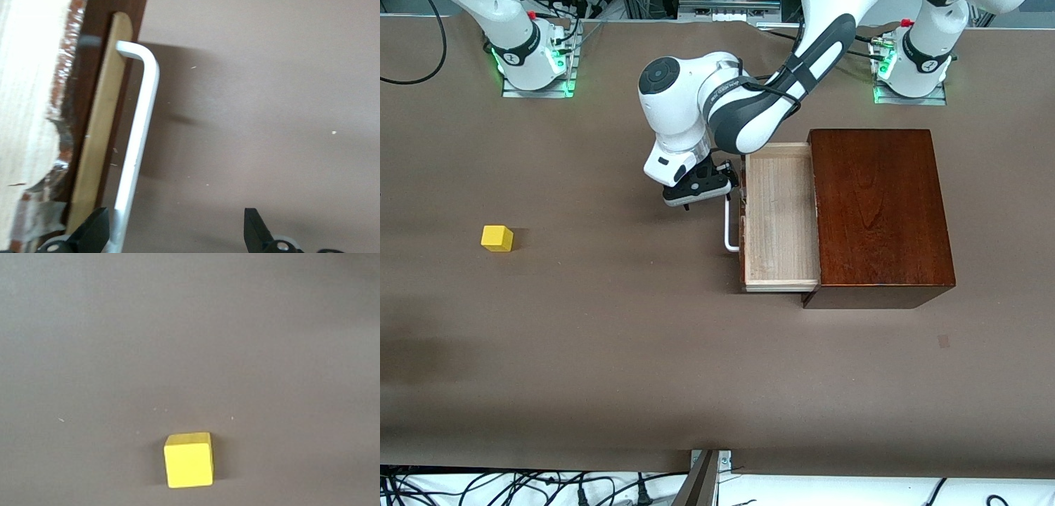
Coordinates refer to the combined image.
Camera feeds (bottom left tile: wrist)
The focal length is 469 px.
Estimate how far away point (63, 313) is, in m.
0.524
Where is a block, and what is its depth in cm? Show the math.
Position in the image: (188, 460)
Edges: (165, 462), (213, 458)
Apparent span = sqrt((213 - 165)**2 + (462 - 458)**2) = 48 px
Physical span ~ 5.2 cm
Depth = focal length * physical span / apparent span = 469 * 5.2 / 48 = 50.8 cm
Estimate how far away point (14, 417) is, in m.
0.548
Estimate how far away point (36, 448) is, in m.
0.556
